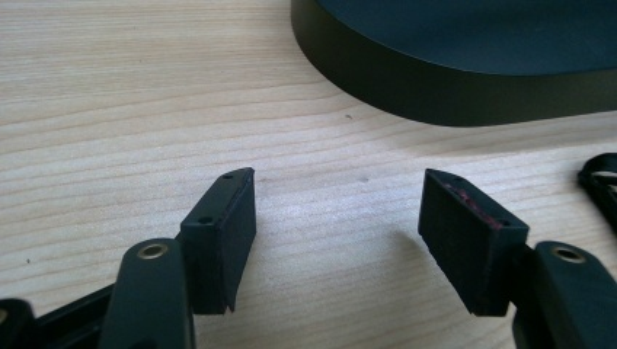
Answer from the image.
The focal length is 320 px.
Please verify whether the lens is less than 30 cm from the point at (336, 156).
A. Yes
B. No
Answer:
A
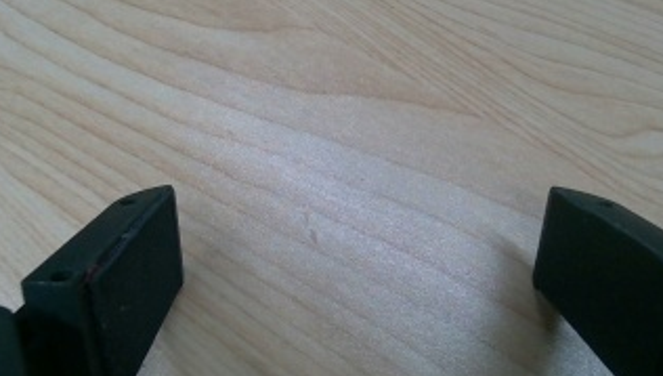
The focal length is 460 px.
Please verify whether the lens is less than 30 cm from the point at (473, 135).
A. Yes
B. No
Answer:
A
